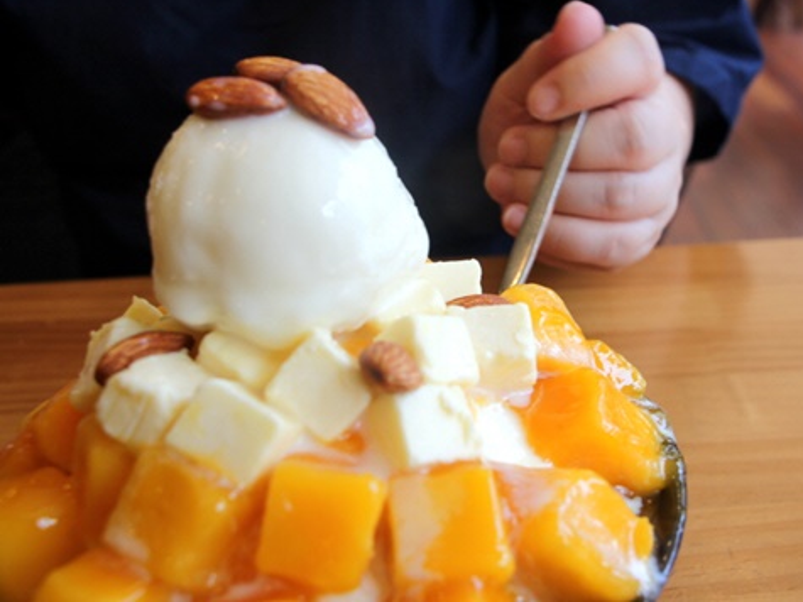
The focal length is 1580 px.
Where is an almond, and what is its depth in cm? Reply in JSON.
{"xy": [139, 350], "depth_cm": 35.5}
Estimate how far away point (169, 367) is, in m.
0.35
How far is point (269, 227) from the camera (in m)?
0.35
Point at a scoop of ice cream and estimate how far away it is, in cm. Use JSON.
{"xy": [279, 225], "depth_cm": 34.7}
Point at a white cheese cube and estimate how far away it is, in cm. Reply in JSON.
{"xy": [232, 432], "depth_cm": 33.8}
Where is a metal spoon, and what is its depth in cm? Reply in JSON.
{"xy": [543, 203], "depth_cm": 49.7}
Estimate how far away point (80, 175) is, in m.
0.63
